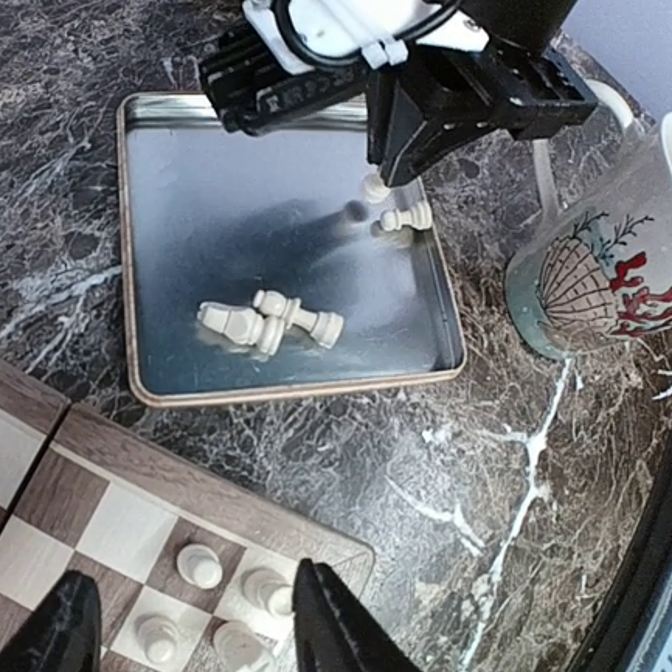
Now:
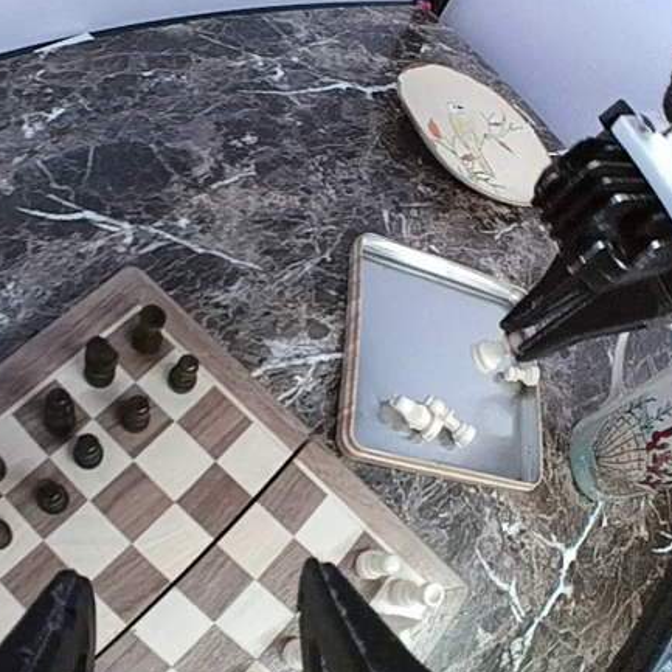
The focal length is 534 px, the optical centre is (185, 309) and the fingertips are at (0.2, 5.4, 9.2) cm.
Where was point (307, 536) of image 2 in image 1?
[94, 544]
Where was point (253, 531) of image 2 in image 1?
[18, 553]
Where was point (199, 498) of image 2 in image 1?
out of view
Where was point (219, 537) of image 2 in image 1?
out of view
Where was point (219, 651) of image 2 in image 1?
out of view
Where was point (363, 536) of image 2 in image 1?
[180, 525]
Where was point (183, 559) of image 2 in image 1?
out of view
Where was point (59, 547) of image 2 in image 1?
out of view
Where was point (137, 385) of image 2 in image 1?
out of view
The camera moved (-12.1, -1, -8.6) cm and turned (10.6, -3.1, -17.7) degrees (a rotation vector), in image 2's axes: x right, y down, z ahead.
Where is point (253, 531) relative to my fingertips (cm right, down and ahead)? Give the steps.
Match in image 1: (18, 553)
Lens distortion: too large to triangulate
Depth ≈ 25.6 cm
Right of the camera ≈ 3.5 cm
Down from the camera ≈ 11.4 cm
From the fingertips = (right, down, depth) - fingertips = (3.5, 11.4, 25.6) - (0.2, 5.4, 9.2) = (3.3, 6.0, 16.4) cm
Between the fingers? no
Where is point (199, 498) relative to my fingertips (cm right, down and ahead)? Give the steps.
Match in image 1: out of view, so can't triangulate
Depth ≈ 25.9 cm
Right of the camera ≈ 0.7 cm
Down from the camera ≈ 9.6 cm
From the fingertips = (right, down, depth) - fingertips = (0.7, 9.6, 25.9) - (0.2, 5.4, 9.2) = (0.5, 4.2, 16.7) cm
Between the fingers? no
